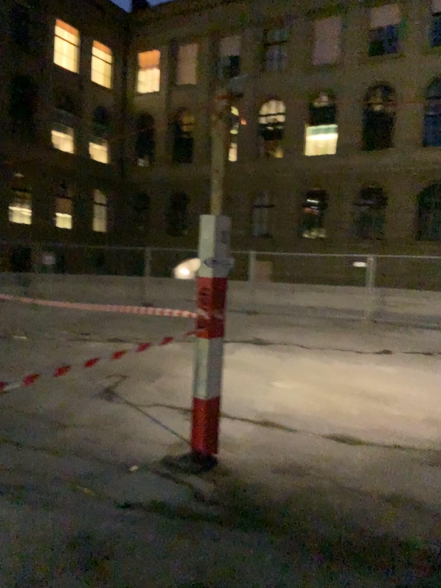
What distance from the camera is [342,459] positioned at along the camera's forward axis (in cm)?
417

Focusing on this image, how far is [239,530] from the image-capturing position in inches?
118

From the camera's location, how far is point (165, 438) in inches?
177

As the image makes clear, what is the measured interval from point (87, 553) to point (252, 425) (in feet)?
7.78

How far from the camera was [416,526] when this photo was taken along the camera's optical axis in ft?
10.3

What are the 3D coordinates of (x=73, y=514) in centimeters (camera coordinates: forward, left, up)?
(309, 92, -142)

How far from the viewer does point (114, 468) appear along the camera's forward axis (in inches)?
148

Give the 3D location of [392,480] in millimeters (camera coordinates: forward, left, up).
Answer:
(3816, -1342, -1492)

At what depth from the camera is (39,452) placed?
408 cm

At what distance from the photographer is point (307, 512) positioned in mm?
3230

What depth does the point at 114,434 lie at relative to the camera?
4.54 metres

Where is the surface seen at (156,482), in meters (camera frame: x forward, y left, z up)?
(3.55, 0.46, -1.40)

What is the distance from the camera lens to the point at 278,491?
3.60m

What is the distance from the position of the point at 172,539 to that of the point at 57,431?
2.10 meters

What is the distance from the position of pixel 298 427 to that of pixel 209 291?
177 cm
